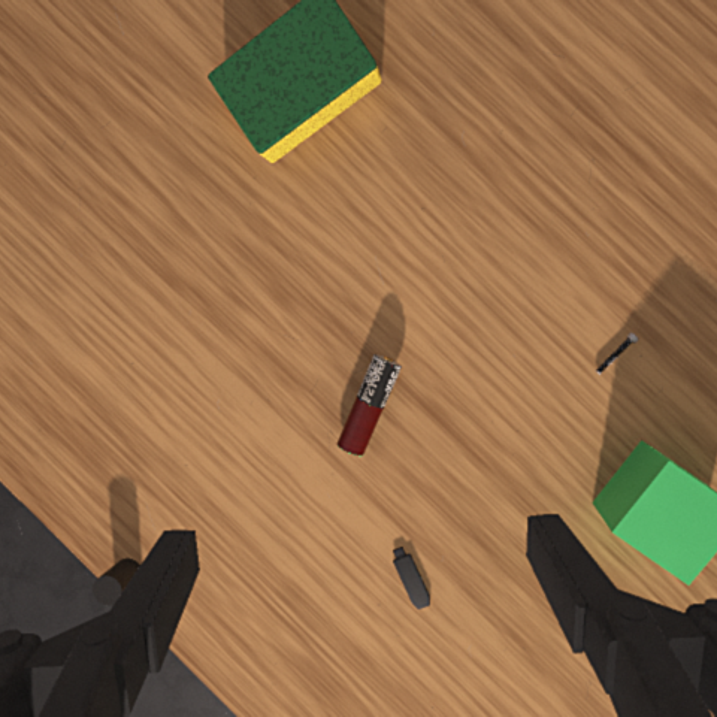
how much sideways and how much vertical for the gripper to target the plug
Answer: 41 millimetres to the right and 192 millimetres down in the gripper frame.
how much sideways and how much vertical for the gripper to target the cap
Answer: 177 millimetres to the left and 197 millimetres down in the gripper frame.
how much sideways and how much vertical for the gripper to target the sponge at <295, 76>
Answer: 37 millimetres to the left and 151 millimetres up in the gripper frame.
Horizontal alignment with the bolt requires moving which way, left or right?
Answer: Right, as far as I can tell.
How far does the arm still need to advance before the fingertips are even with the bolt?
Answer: About 271 millimetres along the axis.
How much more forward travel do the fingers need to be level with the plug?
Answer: The plug: 267 millimetres.
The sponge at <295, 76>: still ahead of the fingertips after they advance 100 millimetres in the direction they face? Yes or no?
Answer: yes
